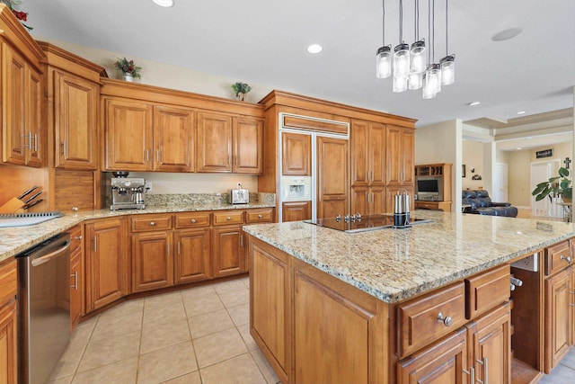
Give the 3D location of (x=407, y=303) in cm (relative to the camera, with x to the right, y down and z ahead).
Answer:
(37, 35, 77)

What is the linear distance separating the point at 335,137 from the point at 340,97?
1.15m

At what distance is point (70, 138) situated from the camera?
2.31 m

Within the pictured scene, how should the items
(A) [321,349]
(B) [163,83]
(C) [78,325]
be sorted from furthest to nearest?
(B) [163,83]
(C) [78,325]
(A) [321,349]

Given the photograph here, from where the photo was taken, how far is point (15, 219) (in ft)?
5.65

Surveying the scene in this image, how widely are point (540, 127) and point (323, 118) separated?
7102mm

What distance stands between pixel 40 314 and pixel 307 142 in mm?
3017

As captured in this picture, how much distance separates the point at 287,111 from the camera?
331 cm

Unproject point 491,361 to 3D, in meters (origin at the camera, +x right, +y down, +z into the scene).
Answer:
(0.90, 0.75, 1.08)

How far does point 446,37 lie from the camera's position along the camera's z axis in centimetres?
255

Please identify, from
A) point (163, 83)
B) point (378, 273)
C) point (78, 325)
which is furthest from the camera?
point (163, 83)

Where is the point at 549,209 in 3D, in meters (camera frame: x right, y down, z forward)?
(9.73, 0.67, 9.11)

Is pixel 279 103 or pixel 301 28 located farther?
pixel 279 103

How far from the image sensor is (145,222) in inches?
103

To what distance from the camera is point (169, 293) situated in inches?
109

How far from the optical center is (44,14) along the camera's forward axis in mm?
2258

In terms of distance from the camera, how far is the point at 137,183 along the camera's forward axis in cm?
265

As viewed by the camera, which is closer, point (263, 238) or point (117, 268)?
point (263, 238)

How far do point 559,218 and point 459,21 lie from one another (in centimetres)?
1012

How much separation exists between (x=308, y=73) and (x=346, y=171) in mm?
1533

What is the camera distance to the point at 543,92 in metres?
4.13

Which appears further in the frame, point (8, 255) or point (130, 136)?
point (130, 136)

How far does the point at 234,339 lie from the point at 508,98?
5783 millimetres
